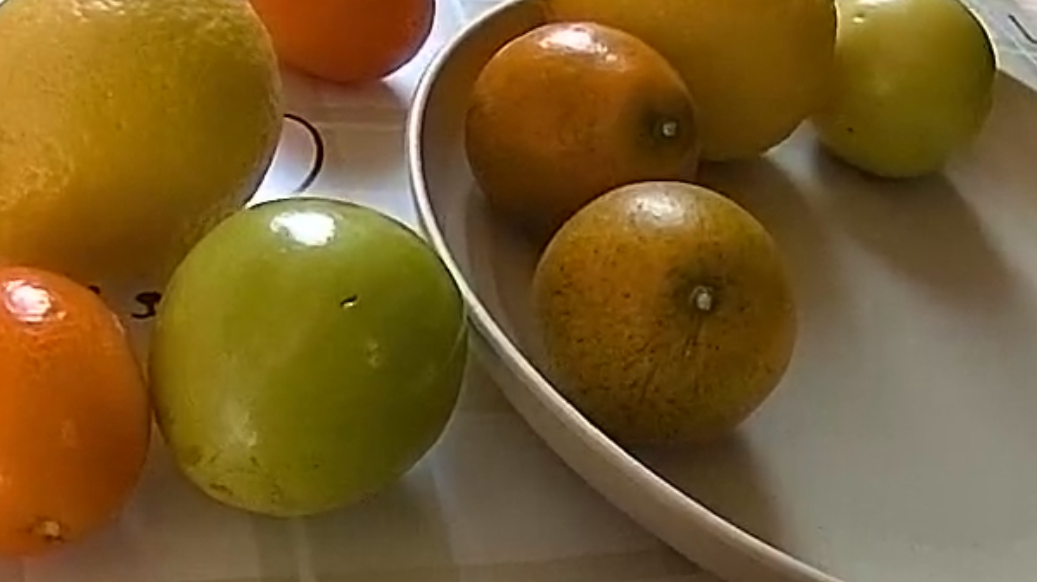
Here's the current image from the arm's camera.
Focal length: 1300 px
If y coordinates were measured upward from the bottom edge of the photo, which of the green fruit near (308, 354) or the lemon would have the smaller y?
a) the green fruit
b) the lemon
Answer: a)
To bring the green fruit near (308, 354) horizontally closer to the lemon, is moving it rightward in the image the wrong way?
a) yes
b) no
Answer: b)
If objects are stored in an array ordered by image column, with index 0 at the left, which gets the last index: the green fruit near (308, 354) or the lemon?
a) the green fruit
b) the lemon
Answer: b)
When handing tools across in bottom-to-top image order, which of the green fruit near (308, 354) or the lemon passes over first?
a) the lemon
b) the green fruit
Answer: b)
